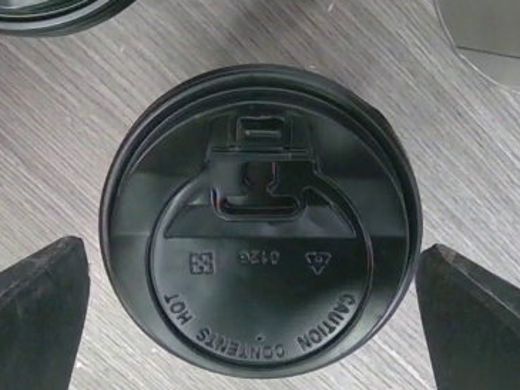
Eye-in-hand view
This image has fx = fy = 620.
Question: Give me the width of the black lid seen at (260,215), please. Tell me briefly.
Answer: Best guess: 84mm.

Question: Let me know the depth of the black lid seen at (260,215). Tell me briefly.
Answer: Looks like 158mm.

